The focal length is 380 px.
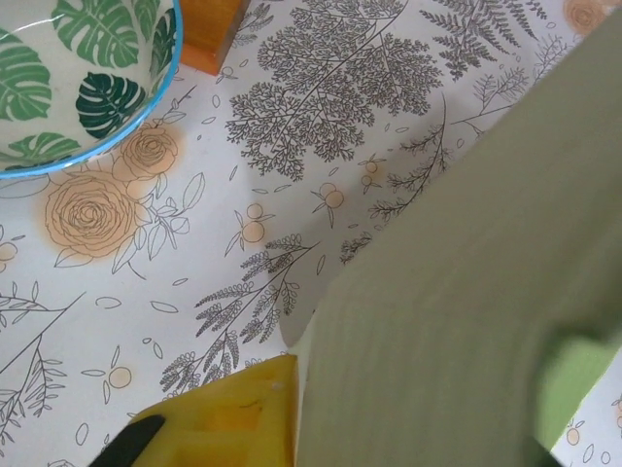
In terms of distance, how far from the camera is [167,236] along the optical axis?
18.5 centimetres

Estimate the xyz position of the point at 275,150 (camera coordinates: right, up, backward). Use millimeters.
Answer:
(-21, 46, -207)

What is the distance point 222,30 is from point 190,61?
24 millimetres

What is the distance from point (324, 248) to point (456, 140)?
0.111 m

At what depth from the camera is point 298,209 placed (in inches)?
7.99

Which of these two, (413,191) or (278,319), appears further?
(413,191)

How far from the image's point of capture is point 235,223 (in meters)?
0.194

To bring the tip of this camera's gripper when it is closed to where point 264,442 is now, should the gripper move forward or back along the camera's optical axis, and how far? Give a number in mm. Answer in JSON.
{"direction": "back", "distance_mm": 37}

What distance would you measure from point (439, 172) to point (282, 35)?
12.5 centimetres

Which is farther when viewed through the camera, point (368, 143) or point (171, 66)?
point (368, 143)

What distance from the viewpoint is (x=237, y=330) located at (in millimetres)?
183

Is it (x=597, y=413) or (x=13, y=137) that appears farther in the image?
(x=597, y=413)

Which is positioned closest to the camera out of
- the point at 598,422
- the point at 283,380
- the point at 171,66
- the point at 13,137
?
the point at 283,380

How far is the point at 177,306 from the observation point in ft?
0.588

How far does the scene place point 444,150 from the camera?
0.232 meters

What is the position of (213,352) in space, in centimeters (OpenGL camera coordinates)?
(-4.8, -5.6, -17.8)

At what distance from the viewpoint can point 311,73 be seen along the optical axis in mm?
223

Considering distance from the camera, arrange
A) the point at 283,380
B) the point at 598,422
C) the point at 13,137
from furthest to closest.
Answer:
the point at 598,422 → the point at 13,137 → the point at 283,380

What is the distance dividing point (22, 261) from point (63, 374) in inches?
2.13

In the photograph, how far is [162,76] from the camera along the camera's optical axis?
14.6 centimetres

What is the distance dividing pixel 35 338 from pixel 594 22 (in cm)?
41.2

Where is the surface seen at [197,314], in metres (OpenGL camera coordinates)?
(-0.056, -0.038, -0.180)

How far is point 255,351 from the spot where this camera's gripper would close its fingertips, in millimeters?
97

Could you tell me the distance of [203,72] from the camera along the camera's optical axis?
208mm

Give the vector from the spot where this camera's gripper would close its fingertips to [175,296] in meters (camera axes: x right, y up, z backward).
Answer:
(-0.068, 0.005, -0.087)

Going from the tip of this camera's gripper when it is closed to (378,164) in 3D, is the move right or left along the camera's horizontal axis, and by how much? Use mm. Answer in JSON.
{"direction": "right", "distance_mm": 35}

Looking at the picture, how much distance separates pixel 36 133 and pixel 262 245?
0.381ft
